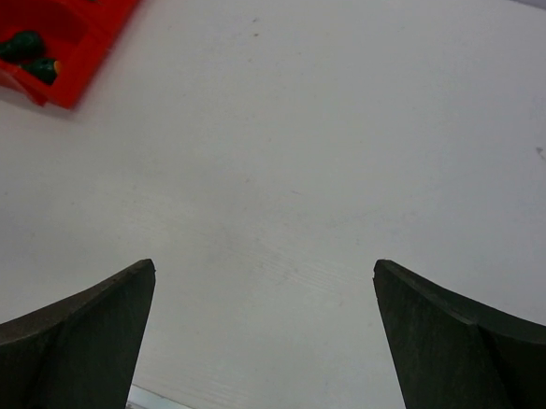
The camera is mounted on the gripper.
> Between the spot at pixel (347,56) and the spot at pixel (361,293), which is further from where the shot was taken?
The spot at pixel (347,56) is the farther one.
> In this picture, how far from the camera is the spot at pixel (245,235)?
About 44.6 centimetres from the camera.
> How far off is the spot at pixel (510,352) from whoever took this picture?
Around 6.7 centimetres.
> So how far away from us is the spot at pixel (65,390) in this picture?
I'd say 8.3 centimetres.
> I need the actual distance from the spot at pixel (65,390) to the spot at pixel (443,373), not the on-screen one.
Somewhere around 9.2 centimetres.
